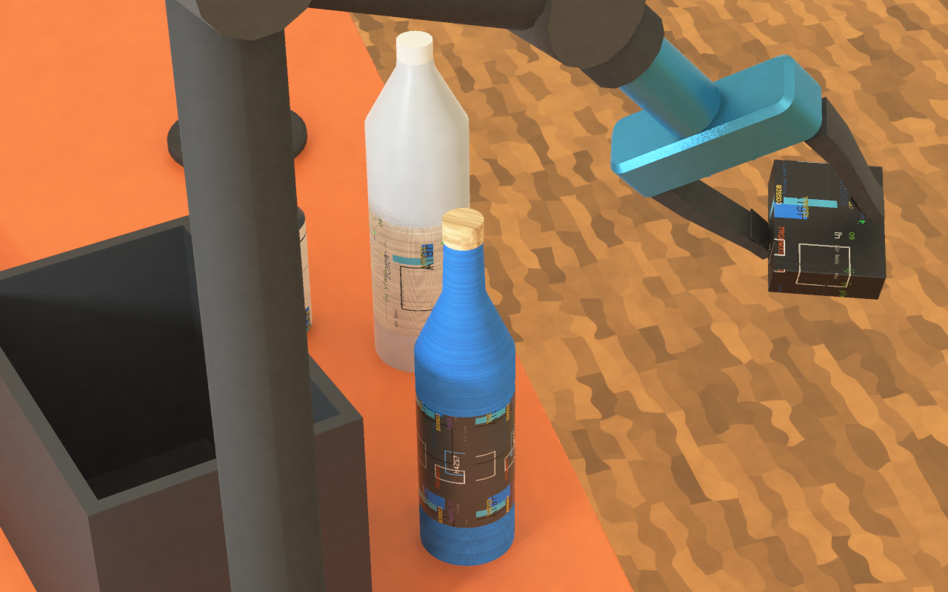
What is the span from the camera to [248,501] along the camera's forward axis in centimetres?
108.4

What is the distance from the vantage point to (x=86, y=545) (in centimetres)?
129.7

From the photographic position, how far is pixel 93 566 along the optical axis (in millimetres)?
1296

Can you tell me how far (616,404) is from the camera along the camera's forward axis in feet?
10.60

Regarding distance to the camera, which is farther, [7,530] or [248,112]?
[7,530]

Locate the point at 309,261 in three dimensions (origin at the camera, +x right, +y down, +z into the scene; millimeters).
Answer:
(-159, -33, 1894)

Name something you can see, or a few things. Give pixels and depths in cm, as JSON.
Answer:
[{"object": "bottle", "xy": [412, 194], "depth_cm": 163.9}]

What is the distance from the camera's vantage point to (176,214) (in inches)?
77.39

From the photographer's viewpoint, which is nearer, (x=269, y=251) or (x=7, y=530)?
(x=269, y=251)

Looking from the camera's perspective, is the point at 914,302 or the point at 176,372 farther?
the point at 914,302

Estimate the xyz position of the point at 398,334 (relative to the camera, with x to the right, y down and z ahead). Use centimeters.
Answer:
(-6.6, 3.4, 172.9)

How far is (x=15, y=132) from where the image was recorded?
2.10m

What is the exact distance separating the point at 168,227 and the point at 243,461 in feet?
1.67

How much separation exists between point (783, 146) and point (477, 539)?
0.47 meters

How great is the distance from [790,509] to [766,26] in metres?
1.61

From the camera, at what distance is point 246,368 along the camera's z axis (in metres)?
1.03

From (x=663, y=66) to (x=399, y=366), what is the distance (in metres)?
0.64

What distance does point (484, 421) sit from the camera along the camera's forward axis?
1.46 m
